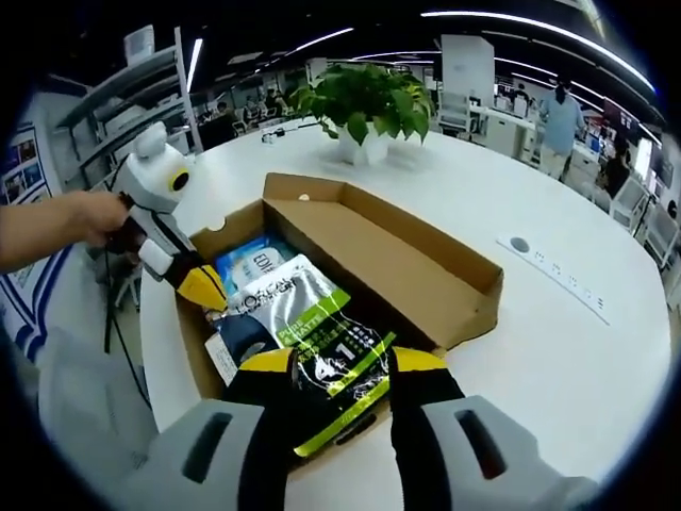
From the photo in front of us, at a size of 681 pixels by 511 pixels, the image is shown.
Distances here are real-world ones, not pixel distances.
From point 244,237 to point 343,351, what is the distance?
23.3 centimetres

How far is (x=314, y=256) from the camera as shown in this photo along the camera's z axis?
0.759 feet

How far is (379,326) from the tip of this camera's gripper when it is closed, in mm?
44

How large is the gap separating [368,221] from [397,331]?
21.7 cm

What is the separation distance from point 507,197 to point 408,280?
0.43m

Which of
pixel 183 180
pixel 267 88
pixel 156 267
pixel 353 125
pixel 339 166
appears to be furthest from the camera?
pixel 267 88

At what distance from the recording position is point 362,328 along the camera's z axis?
16.7 centimetres

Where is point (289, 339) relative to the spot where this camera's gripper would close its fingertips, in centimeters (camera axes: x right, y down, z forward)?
(-5.2, 1.4, 3.8)

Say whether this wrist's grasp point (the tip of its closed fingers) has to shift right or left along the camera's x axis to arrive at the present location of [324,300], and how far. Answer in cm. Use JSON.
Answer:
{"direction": "left", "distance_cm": 2.6}

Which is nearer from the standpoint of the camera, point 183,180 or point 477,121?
point 183,180

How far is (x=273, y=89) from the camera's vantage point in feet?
15.41

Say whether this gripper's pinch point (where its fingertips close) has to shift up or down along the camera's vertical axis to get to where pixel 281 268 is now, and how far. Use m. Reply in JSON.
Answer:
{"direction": "up", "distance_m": 0.038}

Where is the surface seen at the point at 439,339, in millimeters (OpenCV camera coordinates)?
(67, 60, 135)

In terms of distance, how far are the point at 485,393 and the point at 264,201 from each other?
1.184 feet

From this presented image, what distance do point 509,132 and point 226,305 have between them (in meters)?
3.12

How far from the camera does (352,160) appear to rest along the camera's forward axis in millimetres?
593

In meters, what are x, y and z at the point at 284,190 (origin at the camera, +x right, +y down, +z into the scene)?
(-0.087, -0.094, 0.326)

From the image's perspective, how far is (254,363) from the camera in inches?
3.46

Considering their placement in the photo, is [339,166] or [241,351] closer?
[241,351]

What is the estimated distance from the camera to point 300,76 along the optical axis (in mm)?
4749

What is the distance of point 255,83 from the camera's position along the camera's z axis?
445.4cm

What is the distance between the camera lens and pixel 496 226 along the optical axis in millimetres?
348

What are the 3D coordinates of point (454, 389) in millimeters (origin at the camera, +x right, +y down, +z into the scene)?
(42, 51, 64)

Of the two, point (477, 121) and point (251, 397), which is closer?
point (251, 397)

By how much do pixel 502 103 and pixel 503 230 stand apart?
531.6cm

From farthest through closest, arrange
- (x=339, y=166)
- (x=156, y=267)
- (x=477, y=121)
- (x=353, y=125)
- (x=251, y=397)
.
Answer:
(x=477, y=121)
(x=339, y=166)
(x=353, y=125)
(x=156, y=267)
(x=251, y=397)

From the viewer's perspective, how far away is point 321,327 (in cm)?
17.1
